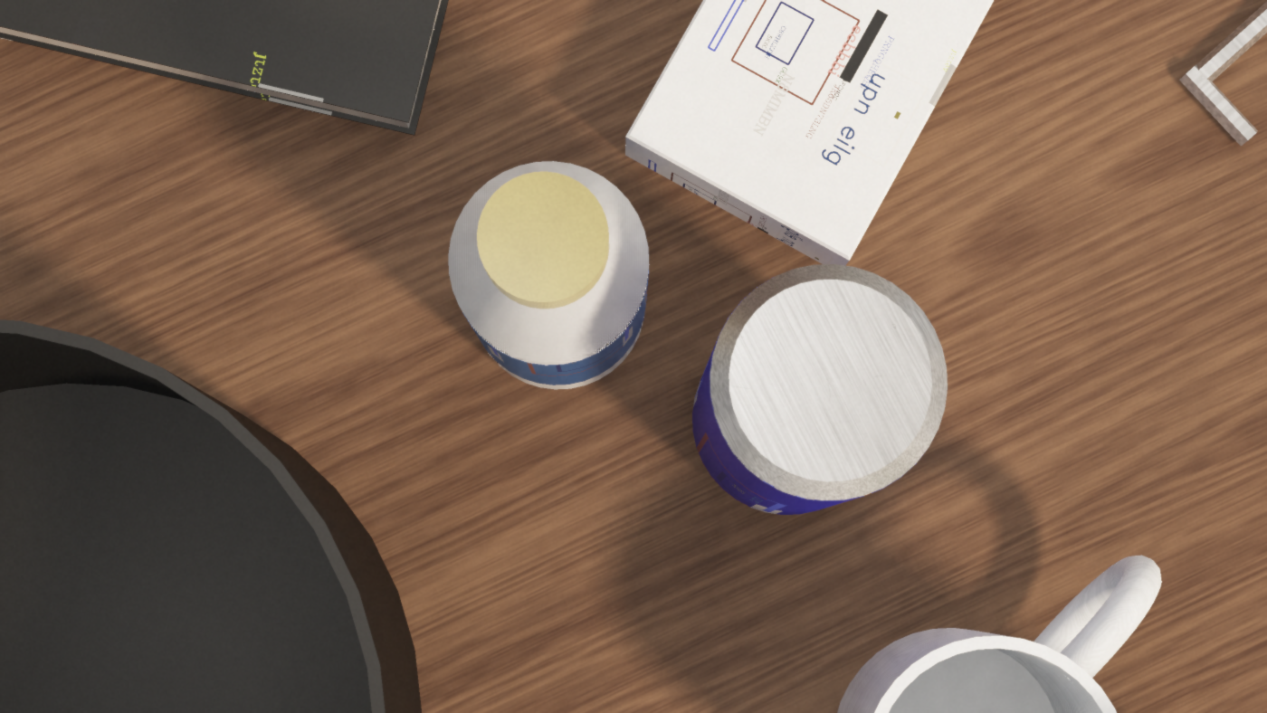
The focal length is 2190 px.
Query: Is the mug located at (1011, 670) nearer to the point the photo was taken from than the bottle located at (551, 273)? Reply YES or NO.
Result: NO
Query: The can located at (819, 391) is less than 200 millimeters from camera, true? Reply YES or NO.
Result: NO
Query: What's the distance from my viewpoint to pixel (1095, 640)? Roughly is fine.
Result: about 547 millimeters
Query: So how far away from us is pixel (1069, 477) in this picture? Roughly is fine.
Result: about 618 millimeters
Query: please estimate depth for pixel (1218, 584)
Roughly is fine.
Result: about 615 millimeters
